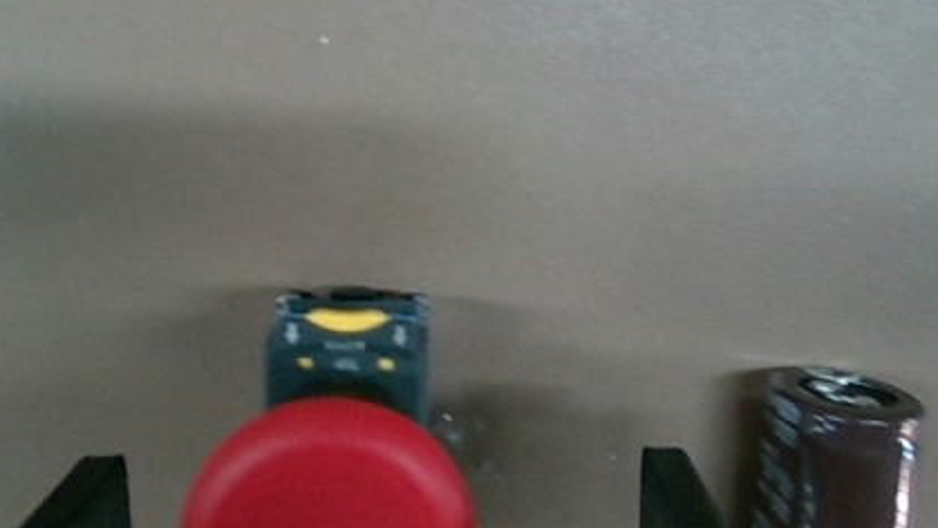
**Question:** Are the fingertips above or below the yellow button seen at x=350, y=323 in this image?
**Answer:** Below.

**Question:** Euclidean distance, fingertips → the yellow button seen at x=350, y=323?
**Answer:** Roughly 3.7 centimetres.

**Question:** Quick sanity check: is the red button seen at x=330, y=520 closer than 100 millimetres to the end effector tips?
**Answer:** yes

